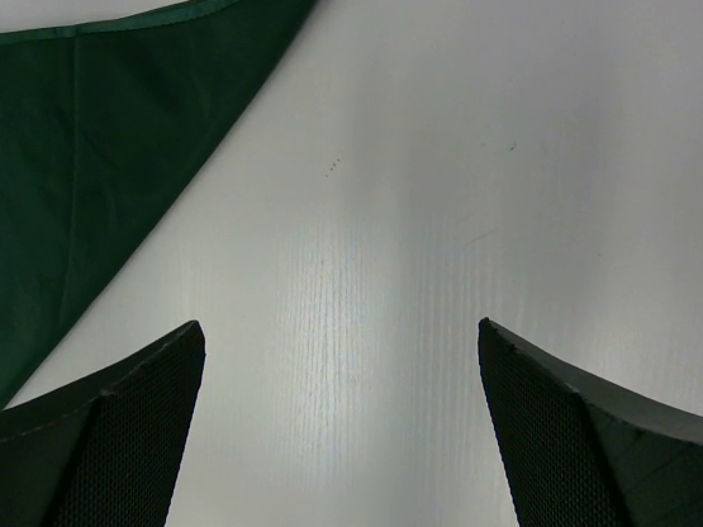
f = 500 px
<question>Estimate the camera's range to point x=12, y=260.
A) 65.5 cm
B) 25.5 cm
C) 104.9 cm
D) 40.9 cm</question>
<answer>D)</answer>
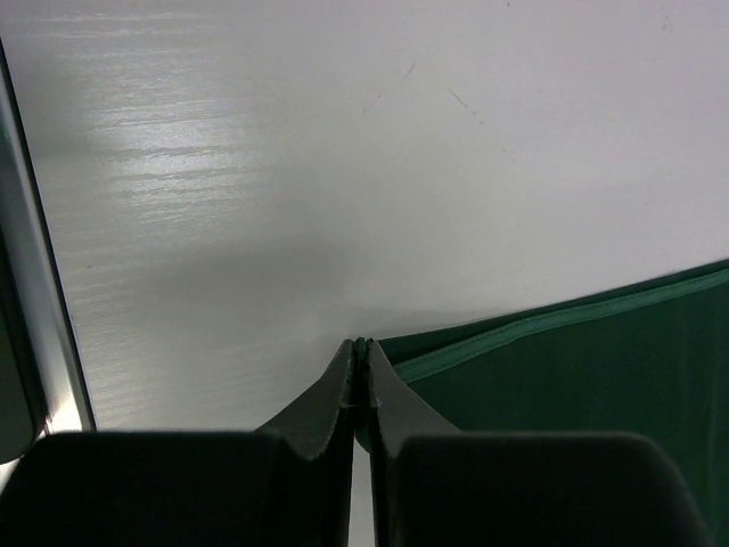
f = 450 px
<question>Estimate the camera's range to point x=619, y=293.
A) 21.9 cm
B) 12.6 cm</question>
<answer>A)</answer>
